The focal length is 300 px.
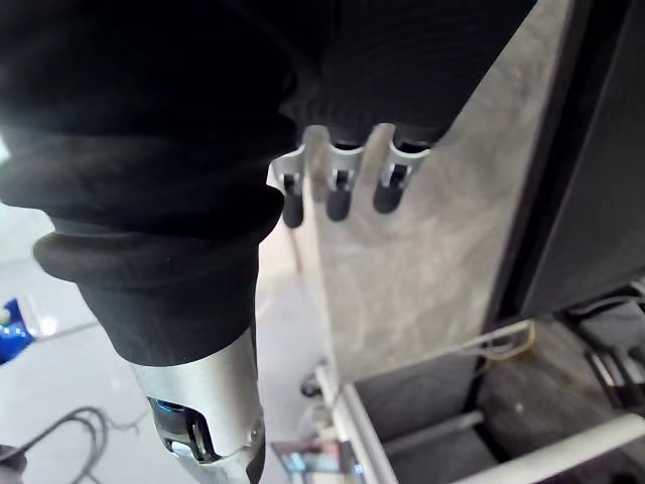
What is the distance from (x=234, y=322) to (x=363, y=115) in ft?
0.187

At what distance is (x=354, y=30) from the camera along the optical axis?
50 millimetres

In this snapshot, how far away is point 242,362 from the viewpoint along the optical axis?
7.0 centimetres

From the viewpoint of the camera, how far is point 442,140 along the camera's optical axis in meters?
0.173

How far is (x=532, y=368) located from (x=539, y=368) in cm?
3.0

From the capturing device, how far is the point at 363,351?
255 mm

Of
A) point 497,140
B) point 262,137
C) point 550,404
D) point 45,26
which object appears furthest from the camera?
point 550,404

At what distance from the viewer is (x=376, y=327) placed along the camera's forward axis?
0.244 metres

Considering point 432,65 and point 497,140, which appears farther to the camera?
point 497,140

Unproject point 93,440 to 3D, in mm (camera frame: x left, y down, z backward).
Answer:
(603, 509, -815)

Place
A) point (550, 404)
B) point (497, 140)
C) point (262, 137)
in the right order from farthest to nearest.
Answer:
1. point (550, 404)
2. point (497, 140)
3. point (262, 137)

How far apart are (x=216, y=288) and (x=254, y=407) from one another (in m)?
0.037

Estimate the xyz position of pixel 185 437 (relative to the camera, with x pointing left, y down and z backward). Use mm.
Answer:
(29, 41, -67)

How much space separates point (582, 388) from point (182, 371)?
3.854 feet

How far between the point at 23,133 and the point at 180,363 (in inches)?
1.82

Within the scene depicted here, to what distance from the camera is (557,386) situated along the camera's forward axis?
3.069 feet

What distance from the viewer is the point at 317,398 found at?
93.3 cm

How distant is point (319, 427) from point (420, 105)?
1027 millimetres

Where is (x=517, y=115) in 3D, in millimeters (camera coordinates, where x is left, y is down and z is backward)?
(-120, -81, -180)

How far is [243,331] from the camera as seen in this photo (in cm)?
6.9

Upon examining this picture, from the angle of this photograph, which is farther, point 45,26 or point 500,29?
point 500,29

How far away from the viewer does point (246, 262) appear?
6.1 cm

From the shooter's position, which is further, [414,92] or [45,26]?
[414,92]
